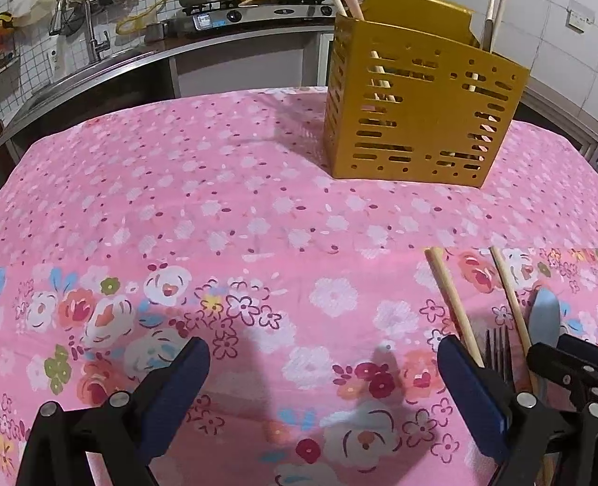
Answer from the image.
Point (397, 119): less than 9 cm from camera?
no
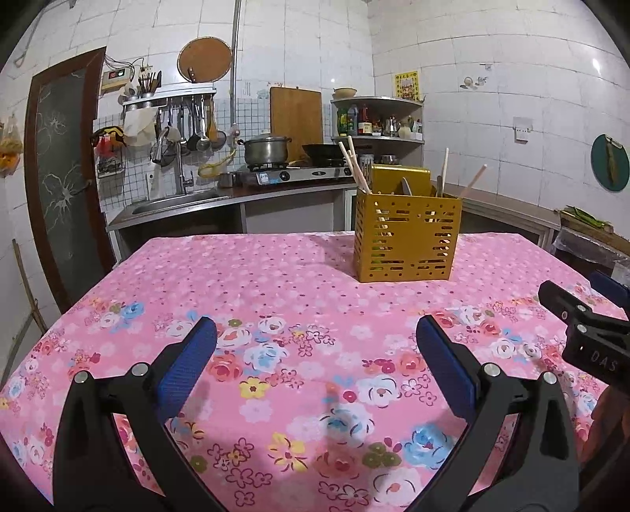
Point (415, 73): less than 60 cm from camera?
no
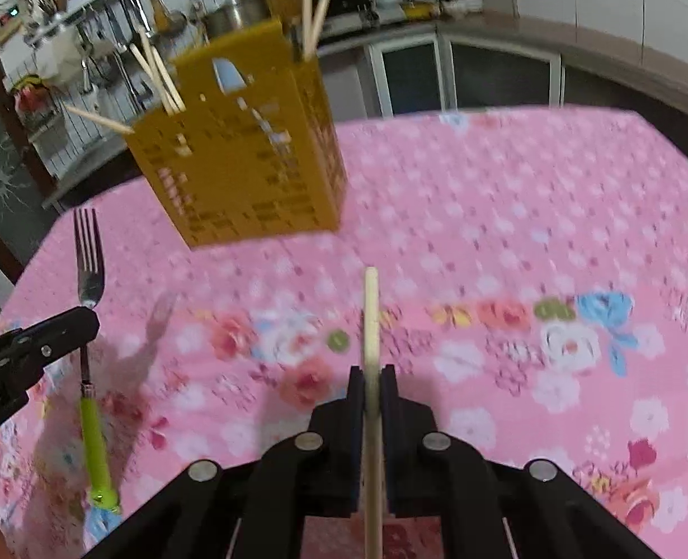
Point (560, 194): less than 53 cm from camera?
yes
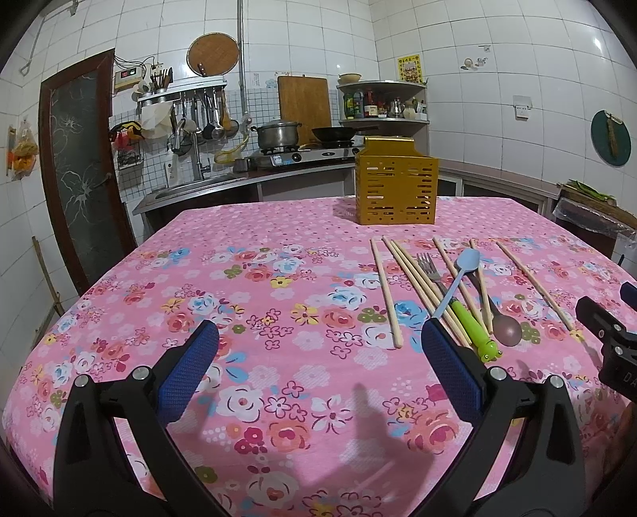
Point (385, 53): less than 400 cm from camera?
yes
